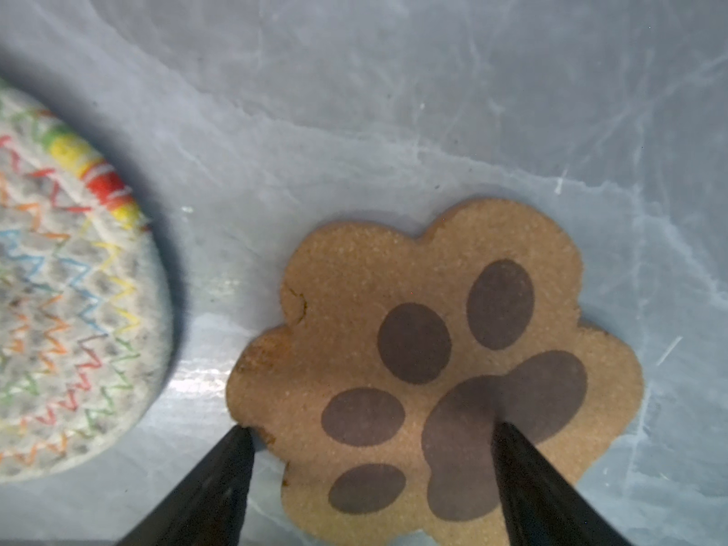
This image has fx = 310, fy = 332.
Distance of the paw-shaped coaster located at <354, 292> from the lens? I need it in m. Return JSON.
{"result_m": 0.081}
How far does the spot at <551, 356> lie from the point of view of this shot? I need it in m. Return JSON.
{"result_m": 0.090}
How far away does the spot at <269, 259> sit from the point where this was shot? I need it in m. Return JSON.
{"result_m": 0.084}
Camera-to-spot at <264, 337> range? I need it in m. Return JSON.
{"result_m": 0.088}
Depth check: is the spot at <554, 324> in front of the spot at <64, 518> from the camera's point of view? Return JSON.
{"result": true}
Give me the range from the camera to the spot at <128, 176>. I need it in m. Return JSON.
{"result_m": 0.076}
